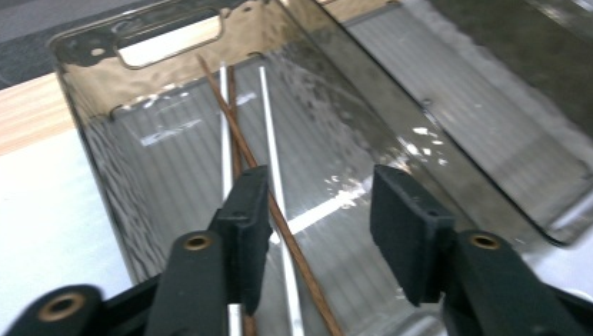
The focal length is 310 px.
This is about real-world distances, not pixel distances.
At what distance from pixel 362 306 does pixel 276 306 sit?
5.7 centimetres

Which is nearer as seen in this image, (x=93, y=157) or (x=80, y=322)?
(x=80, y=322)

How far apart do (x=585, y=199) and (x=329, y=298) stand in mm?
226

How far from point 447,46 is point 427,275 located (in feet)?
1.04

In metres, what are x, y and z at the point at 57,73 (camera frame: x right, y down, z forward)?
(-0.148, -0.058, 0.190)

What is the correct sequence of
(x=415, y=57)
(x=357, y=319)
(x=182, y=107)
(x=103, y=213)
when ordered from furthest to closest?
1. (x=415, y=57)
2. (x=182, y=107)
3. (x=103, y=213)
4. (x=357, y=319)

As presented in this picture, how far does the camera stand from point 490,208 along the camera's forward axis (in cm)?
17.5

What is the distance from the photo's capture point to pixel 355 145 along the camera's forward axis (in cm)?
23.1

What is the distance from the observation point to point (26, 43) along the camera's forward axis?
1156 millimetres

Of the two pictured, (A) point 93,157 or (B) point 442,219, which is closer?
(B) point 442,219

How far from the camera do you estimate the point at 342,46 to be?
0.22 metres

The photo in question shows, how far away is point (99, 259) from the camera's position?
0.692ft

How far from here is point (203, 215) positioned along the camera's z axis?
0.23 meters

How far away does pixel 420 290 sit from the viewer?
0.246 ft

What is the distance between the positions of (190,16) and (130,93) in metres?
0.08

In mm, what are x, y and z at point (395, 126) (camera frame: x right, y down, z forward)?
(68, -29, 214)

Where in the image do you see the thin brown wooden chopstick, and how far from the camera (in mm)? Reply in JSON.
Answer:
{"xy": [280, 225], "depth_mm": 223}

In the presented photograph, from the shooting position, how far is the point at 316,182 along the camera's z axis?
0.799ft
